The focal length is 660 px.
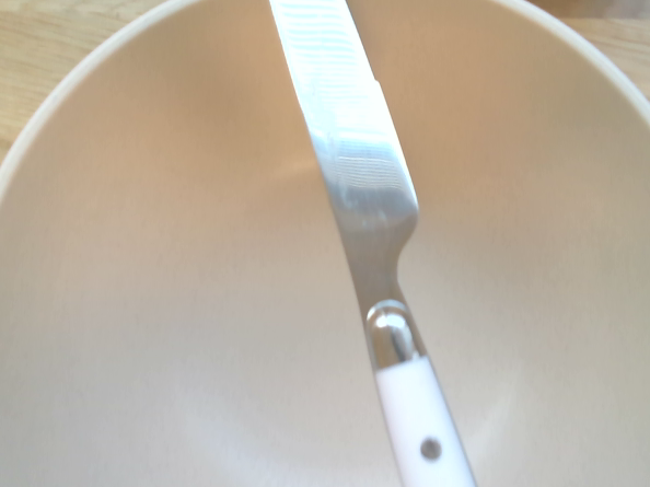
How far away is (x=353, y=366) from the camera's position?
0.745 feet

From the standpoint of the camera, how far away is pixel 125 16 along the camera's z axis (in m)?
0.260

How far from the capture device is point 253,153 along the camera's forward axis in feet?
0.718

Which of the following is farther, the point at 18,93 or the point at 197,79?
the point at 18,93

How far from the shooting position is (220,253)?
229mm

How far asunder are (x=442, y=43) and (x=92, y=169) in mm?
105

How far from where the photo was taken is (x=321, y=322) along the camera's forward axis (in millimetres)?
229

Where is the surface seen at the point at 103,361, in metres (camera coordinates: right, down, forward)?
(-0.068, 0.036, 0.205)

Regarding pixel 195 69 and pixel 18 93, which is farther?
pixel 18 93

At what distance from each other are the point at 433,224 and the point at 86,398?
12.3 centimetres

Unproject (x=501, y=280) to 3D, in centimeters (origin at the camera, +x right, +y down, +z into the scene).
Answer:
(5.8, 1.2, 22.0)

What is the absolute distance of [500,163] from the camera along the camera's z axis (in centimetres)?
20.8

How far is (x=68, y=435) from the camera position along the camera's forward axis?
190 millimetres

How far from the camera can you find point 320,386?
22.7 cm

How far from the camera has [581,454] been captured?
197 mm

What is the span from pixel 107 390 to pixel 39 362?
0.083 feet

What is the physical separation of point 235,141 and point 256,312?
0.194ft

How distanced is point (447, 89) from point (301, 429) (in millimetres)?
121

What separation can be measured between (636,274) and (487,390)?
61 mm

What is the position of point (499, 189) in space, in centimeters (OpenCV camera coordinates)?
(5.6, -1.7, 21.3)
